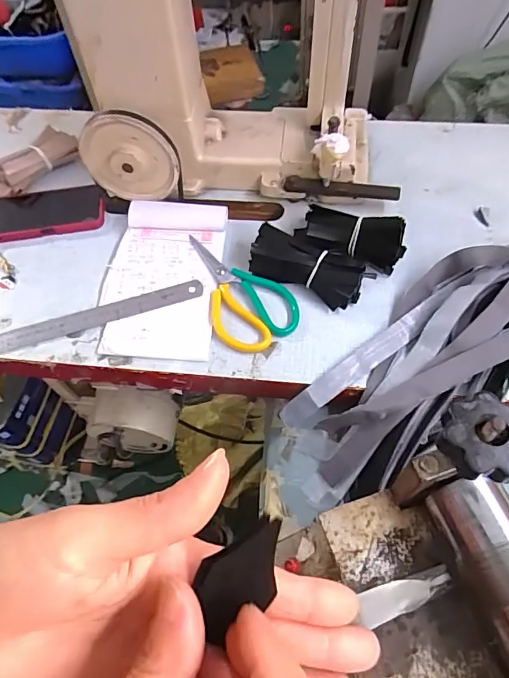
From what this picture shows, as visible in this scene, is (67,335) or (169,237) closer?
(67,335)

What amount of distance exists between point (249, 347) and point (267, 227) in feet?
0.515

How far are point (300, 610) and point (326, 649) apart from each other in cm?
1.7

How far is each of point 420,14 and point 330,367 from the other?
1.708 m

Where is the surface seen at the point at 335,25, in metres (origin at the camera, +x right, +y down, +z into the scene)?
(0.101, -0.390, 0.584)

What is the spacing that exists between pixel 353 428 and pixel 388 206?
1.130 ft

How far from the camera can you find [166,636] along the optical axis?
5.74 inches

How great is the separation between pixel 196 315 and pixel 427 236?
1.158 ft

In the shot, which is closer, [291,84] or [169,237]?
[169,237]

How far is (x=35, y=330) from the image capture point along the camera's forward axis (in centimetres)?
56.0

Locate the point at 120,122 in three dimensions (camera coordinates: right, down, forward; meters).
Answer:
(-0.159, -0.256, 0.551)

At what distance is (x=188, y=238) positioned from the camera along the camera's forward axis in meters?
0.626

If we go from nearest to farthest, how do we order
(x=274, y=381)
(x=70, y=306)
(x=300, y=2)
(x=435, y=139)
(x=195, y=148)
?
(x=274, y=381)
(x=70, y=306)
(x=195, y=148)
(x=435, y=139)
(x=300, y=2)

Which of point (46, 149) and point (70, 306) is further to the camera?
point (46, 149)

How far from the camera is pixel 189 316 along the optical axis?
56.4cm

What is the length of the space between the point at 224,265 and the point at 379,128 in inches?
15.67

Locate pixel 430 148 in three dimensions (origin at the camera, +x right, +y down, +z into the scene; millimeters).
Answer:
(283, -304, 745)

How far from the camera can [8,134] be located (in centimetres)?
77.7

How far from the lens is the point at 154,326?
56.0 cm

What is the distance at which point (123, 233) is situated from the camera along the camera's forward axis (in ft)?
2.093

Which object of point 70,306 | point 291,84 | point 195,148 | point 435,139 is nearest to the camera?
point 70,306

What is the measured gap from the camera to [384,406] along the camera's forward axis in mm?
481

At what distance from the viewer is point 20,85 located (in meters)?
1.561
